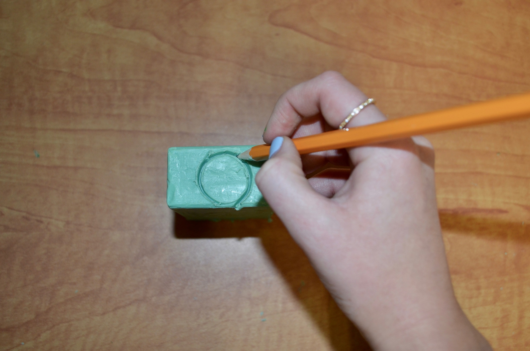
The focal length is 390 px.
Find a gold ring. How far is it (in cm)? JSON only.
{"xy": [355, 113], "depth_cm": 15.5}
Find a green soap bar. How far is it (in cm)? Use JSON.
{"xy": [213, 183], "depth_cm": 17.8}
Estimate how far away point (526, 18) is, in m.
0.250
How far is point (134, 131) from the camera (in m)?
0.222
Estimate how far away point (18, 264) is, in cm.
21.0
